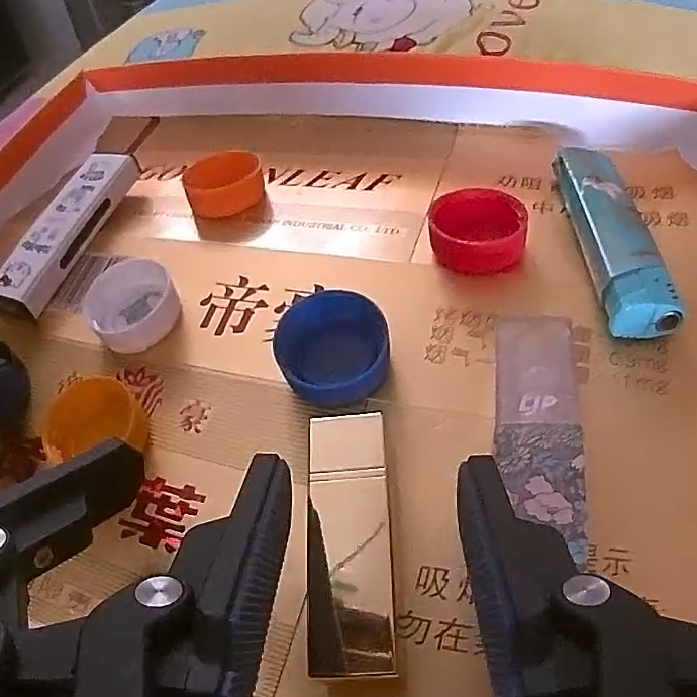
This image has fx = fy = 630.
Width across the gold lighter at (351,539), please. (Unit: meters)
It measures about 0.02 metres.
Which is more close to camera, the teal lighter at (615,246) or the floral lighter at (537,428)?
The floral lighter.
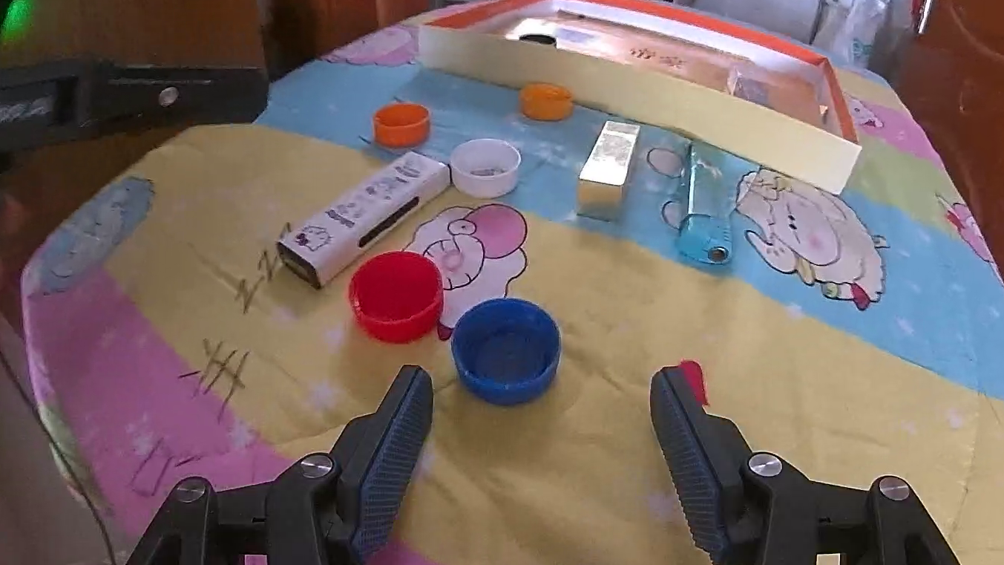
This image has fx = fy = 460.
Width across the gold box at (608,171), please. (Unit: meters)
It measures about 0.02 metres.
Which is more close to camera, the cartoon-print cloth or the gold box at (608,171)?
The cartoon-print cloth.
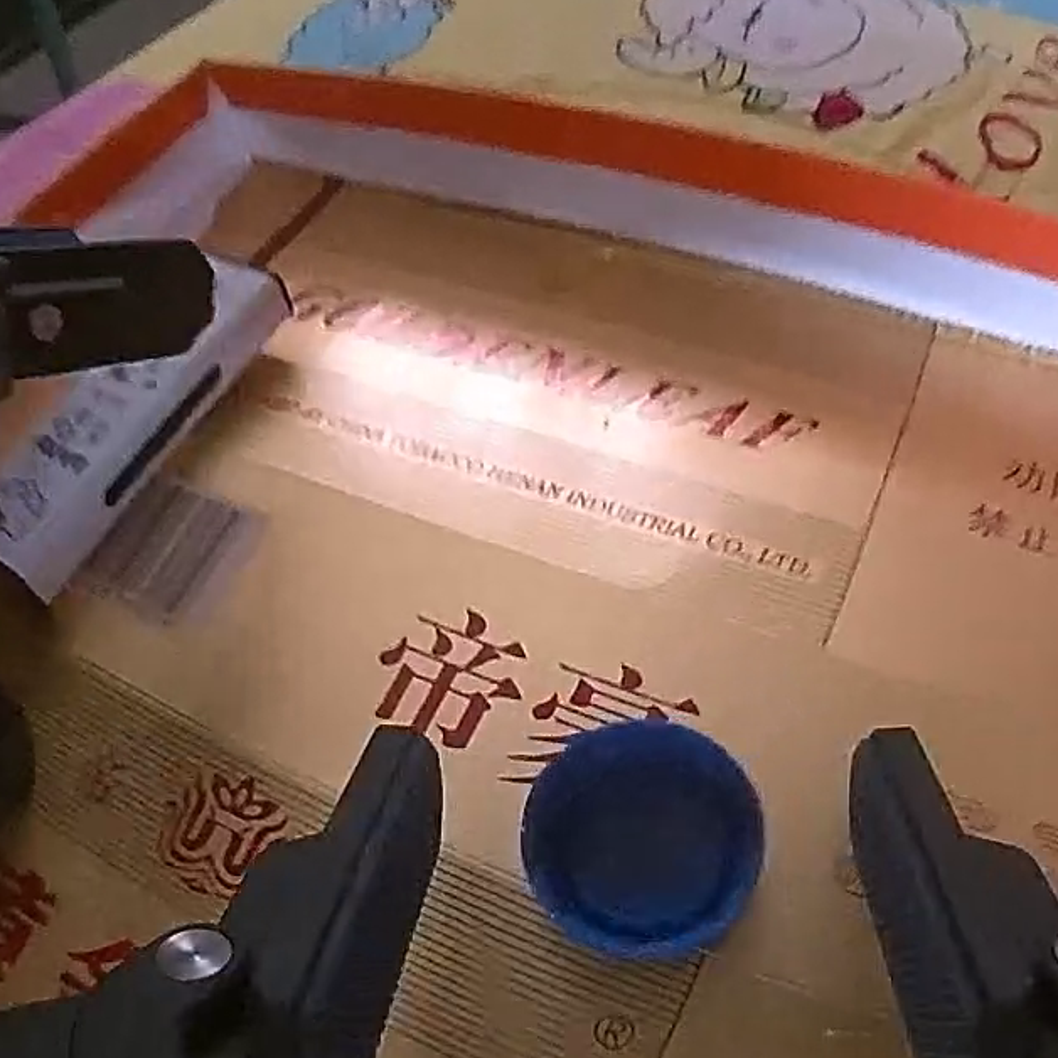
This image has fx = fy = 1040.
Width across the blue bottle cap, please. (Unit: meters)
It measures about 0.03 metres.
